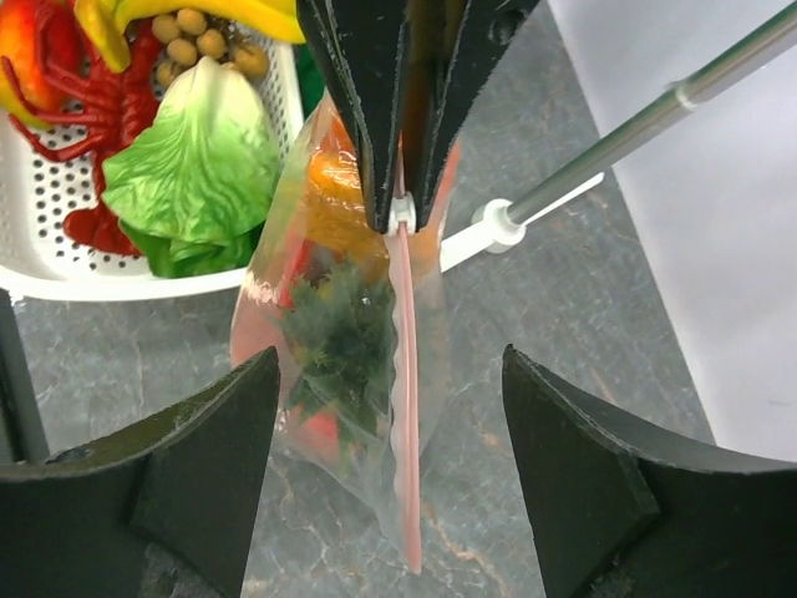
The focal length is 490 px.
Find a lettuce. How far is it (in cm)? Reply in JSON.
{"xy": [189, 192], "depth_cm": 34.3}
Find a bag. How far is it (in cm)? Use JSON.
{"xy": [316, 299], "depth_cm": 20.9}
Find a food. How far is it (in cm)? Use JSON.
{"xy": [20, 40], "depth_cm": 35.7}
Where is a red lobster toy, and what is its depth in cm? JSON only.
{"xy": [120, 105], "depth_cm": 38.8}
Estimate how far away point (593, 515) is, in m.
0.084
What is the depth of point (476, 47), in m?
0.118
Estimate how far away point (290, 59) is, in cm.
41.2
